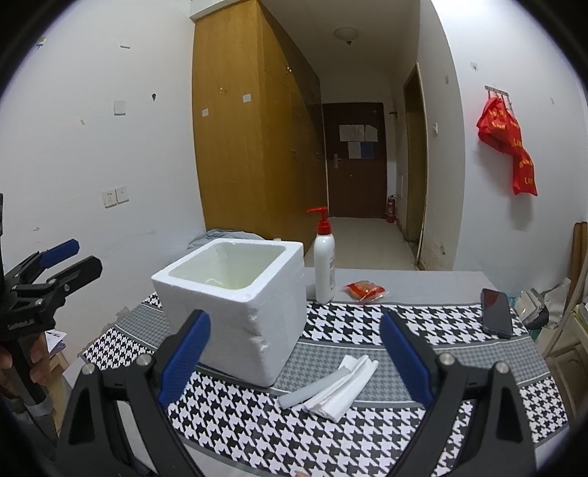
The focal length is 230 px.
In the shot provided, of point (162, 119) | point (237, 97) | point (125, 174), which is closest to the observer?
point (125, 174)

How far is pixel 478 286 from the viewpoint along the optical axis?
1.425 feet

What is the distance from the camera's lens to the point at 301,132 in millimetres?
2199

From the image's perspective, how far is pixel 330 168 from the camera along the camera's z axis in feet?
12.12

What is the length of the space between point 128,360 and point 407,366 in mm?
467

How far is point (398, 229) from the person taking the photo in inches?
124.68

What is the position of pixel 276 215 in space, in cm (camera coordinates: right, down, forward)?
(-13.8, -25.6, 168.4)

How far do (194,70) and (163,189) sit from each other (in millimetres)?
1040

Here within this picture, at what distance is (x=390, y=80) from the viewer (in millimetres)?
2730

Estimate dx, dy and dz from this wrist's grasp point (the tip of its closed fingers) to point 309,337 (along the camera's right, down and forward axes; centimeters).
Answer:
(2.5, 12.0, 25.3)

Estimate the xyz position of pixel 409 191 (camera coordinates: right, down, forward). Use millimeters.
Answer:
(1428, -726, 2484)

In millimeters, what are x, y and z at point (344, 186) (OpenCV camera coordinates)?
(863, -1109, 3750)

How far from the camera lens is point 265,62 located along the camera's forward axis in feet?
4.01

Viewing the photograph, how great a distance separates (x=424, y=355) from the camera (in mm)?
72

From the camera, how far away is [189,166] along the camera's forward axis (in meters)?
1.50

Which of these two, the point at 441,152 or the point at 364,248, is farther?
the point at 364,248

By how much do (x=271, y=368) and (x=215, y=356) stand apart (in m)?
0.09

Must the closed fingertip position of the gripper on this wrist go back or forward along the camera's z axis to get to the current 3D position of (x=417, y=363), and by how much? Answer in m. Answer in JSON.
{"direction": "back", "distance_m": 0.059}

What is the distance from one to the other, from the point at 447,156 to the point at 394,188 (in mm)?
2398

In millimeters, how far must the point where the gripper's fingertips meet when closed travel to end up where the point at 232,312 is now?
127

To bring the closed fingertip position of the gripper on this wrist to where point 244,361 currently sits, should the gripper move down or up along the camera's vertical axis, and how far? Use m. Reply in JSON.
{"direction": "down", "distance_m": 0.110}

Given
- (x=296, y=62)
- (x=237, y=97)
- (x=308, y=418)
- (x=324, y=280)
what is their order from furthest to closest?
(x=296, y=62), (x=237, y=97), (x=324, y=280), (x=308, y=418)

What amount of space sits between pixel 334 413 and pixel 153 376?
0.24m

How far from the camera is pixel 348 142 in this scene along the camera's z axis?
3431mm

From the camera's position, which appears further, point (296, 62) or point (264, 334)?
point (296, 62)

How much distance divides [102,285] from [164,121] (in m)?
1.11

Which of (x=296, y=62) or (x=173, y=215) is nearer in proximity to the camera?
(x=173, y=215)
